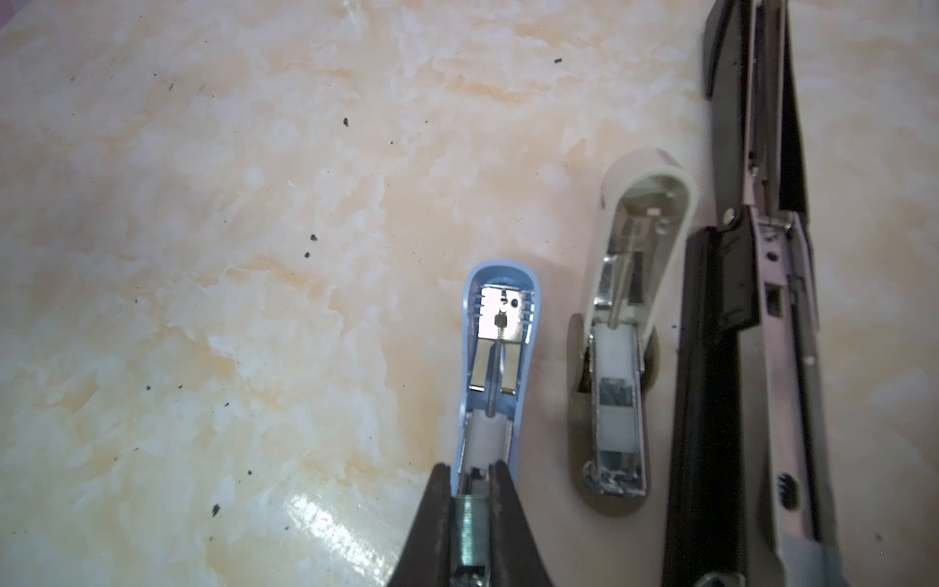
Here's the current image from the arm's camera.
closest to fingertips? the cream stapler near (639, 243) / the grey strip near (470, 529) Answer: The grey strip is the nearer one.
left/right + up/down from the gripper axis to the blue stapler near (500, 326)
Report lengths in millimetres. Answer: Go 13 mm right and 26 mm up.
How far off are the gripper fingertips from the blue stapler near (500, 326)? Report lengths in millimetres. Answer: 47 mm away.
